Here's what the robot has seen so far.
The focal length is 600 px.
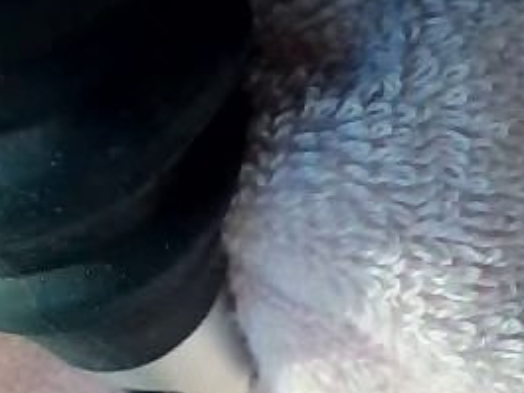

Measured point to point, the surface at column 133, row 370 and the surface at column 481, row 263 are 4.1 cm apart.
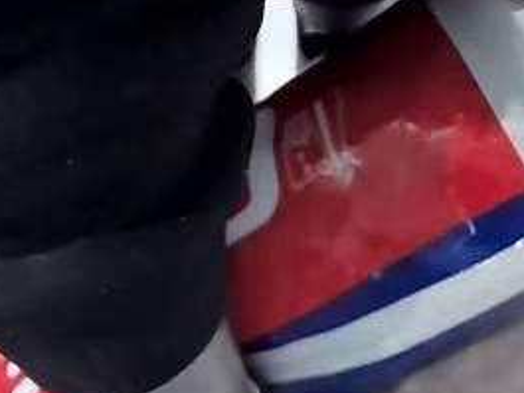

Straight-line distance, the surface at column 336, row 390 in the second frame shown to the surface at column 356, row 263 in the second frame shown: 2.5 cm.
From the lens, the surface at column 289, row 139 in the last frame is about 8.9 cm away.
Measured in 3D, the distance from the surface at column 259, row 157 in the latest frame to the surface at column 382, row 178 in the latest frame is 1.9 cm.
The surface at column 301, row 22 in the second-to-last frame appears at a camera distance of 6.2 cm.
